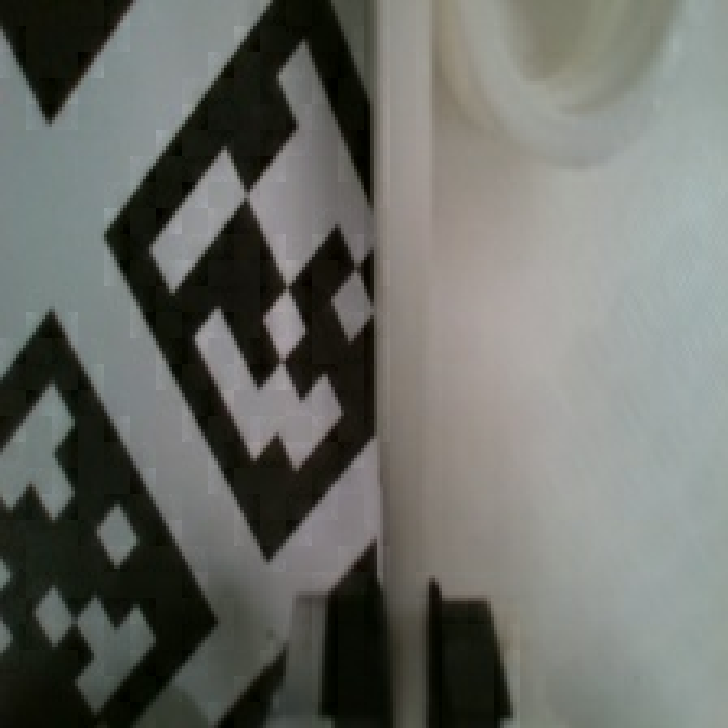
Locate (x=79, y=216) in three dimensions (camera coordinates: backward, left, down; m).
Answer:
(-0.096, 0.054, -0.015)

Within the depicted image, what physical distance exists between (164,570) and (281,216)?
5.0 cm

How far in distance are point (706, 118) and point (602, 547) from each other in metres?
0.06

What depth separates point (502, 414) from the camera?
11.1 cm

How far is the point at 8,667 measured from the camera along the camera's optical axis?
4.39 inches

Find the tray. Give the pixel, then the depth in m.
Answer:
[229,359], 0.102 m

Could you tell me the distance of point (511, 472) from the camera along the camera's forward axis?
0.11 metres

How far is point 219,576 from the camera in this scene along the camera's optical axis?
0.359ft

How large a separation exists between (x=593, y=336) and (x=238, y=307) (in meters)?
0.07

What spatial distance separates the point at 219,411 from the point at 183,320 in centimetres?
1.2

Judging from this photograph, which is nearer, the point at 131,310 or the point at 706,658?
the point at 131,310

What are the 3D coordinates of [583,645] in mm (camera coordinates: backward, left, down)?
(-121, -50, 38)

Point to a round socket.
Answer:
[602,66]

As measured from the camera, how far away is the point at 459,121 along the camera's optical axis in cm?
10.0

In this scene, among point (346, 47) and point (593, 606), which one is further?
point (593, 606)

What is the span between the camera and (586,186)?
0.340 feet

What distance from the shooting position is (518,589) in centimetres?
11.8

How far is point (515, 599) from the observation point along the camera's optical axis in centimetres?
11.8
